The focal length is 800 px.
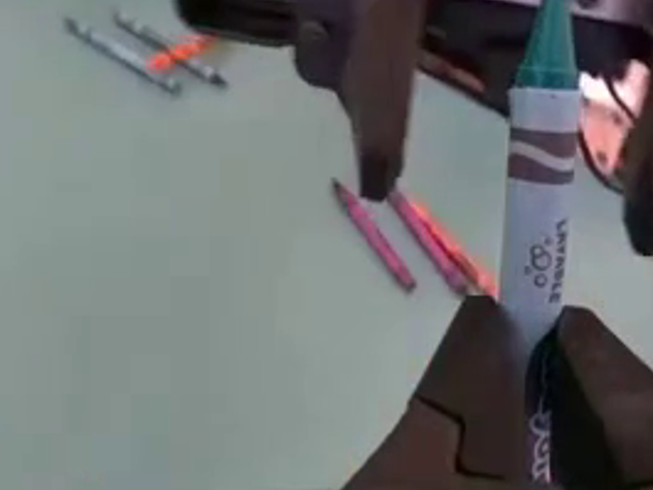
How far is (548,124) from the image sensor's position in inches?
3.71

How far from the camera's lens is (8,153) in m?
0.491

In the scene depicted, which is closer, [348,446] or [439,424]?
[439,424]

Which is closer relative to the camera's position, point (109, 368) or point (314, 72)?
point (314, 72)

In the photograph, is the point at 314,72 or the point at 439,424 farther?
the point at 314,72

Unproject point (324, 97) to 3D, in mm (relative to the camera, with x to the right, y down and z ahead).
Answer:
(1, -107, 578)

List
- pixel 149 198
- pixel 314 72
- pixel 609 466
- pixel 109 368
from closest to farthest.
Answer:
1. pixel 609 466
2. pixel 314 72
3. pixel 109 368
4. pixel 149 198

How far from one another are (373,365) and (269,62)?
0.244 metres

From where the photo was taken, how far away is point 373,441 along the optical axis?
0.439 meters

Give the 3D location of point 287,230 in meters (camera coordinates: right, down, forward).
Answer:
(-0.022, -0.010, 0.506)

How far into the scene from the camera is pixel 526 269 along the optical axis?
0.317 ft

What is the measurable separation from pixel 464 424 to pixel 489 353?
0.017 meters

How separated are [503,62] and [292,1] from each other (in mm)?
59

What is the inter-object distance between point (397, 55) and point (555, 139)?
0.069 metres

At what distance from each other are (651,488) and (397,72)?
109 mm

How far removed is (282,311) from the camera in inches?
18.67

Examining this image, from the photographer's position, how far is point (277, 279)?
48.5 centimetres

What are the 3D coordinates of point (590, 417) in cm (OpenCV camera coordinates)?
(2.6, 1.7, 7.5)

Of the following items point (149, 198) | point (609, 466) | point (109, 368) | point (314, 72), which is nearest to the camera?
point (609, 466)

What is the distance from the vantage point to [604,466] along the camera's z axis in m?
0.070

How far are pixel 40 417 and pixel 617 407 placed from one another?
380 mm

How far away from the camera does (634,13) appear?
18.2cm

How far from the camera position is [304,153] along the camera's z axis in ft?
1.785
